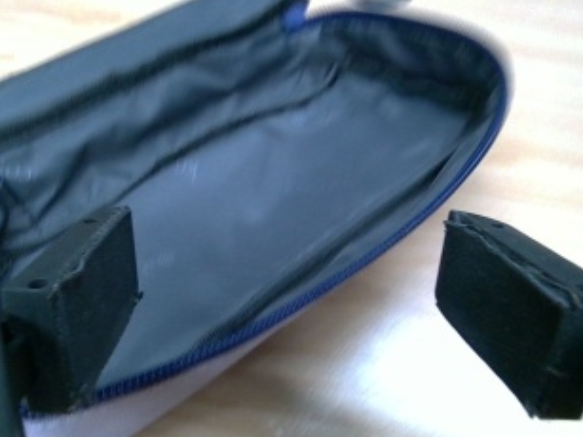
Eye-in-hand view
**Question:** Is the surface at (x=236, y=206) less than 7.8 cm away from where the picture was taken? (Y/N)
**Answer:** N

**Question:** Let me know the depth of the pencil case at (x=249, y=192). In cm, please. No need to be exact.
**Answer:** Along the camera's viewing axis, the pencil case at (x=249, y=192) is 19 cm out.

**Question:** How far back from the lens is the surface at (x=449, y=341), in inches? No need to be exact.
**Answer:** The surface at (x=449, y=341) appears at a camera distance of 6 in.

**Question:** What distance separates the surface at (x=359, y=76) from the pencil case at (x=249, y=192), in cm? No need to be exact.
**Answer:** The straight-line distance between the surface at (x=359, y=76) and the pencil case at (x=249, y=192) is 10 cm.

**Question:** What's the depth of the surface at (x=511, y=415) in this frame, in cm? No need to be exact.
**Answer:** From the viewpoint of this photo, the surface at (x=511, y=415) is 14 cm away.

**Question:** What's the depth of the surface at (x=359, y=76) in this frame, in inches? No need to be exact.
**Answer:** Seen from the camera, the surface at (x=359, y=76) lies at a depth of 9 in.

